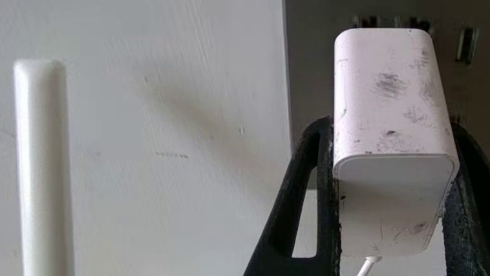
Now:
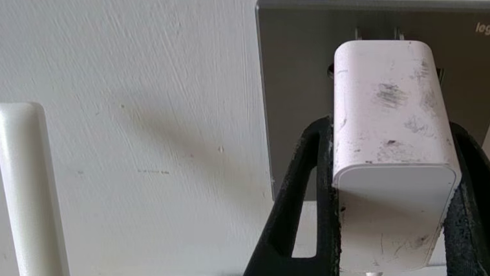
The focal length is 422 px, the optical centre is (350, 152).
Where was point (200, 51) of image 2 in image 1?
[223, 14]
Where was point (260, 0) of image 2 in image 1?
out of view
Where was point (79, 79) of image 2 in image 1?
[103, 45]
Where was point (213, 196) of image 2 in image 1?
[231, 186]
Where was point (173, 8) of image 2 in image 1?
out of view
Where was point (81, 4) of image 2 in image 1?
out of view
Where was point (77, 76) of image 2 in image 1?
[102, 43]
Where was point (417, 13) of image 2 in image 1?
out of view
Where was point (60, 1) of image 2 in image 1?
out of view
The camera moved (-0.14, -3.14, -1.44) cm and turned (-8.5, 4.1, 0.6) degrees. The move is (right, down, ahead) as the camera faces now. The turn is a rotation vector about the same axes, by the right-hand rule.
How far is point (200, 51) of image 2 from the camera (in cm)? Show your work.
Same point in image 1: (223, 14)
Lens distortion: small
Without the rotation = (223, 14) rotated by (8.5, -4.1, -0.6) degrees = (178, -62)
Disparity in y = -62 - 51 = -113 px
Pixels from centre = -62 - 152 = -214 px
Depth = (focal length * move down - pixels from centre * move ahead) / disparity = (422 * (-3.14) - (-214) * (-1.44)) / (-113) = (-1325.08 - 308.16) / (-113) = -1633.24 / (-113) = 14.5 cm
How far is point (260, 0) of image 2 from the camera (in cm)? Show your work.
Same point in image 1: out of view, so can't triangulate
Depth: about 12.8 cm
